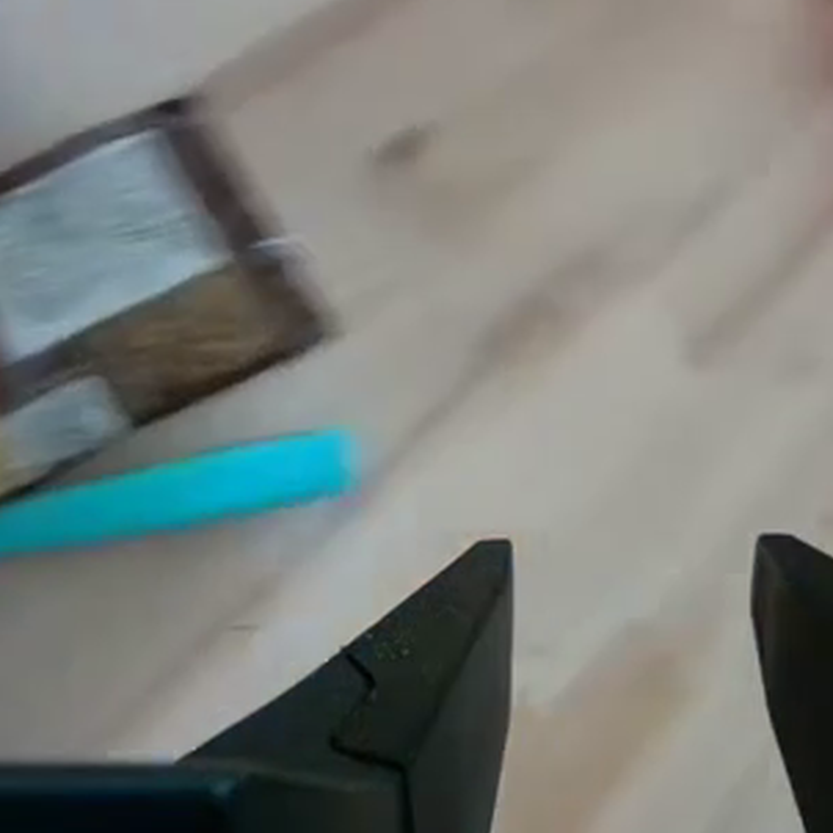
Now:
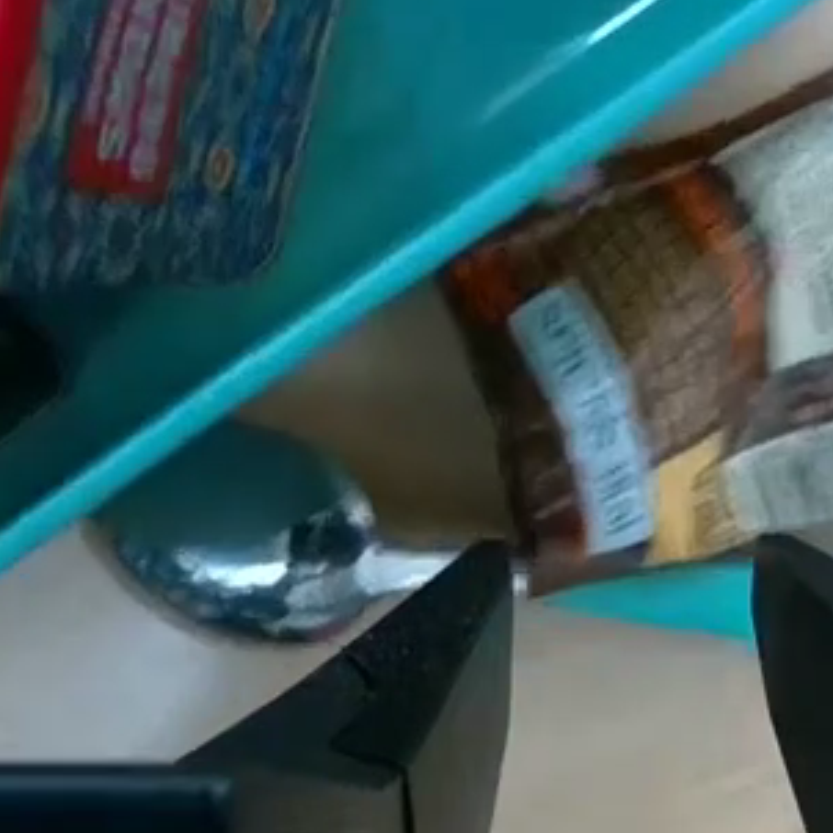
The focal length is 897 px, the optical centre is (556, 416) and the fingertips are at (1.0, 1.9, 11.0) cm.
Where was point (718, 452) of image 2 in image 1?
out of view
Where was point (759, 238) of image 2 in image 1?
out of view
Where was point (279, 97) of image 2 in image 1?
out of view
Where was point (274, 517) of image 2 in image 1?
out of view
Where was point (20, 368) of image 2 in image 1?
out of view
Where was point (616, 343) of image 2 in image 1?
out of view
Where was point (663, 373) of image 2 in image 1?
out of view
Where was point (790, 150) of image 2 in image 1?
out of view
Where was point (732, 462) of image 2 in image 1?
[0, 425]
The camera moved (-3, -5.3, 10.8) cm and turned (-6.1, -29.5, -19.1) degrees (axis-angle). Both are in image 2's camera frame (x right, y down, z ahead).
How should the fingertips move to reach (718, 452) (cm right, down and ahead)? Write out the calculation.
Same point in image 1: out of view, so can't triangulate
Depth ~ 13.4 cm
Right of the camera = (x - centre x) * depth / focal length = (718 - 556) * 13.4 / 897 = 2.4 cm
Down from the camera = (y - centre y) * depth / focal length = (452 - 416) * 13.4 / 897 = 0.5 cm
Offset = (right, down, depth) - fingertips = (2.4, 0.5, 13.4) - (1.0, 1.9, 11.0) = (1.4, -1.4, 2.4) cm
Would the fingertips close on that exact spot? no
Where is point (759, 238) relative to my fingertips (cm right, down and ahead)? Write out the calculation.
Same point in image 1: out of view, so can't triangulate
Depth ~ 13.1 cm
Right of the camera = (x - centre x) * depth / focal length = (759 - 556) * 13.1 / 897 = 3.0 cm
Down from the camera = (y - centre y) * depth / focal length = (238 - 416) * 13.1 / 897 = -2.6 cm
Offset = (right, down, depth) - fingertips = (3.0, -2.6, 13.1) - (1.0, 1.9, 11.0) = (2.0, -4.5, 2.1) cm
Would the fingertips close on that exact spot? no
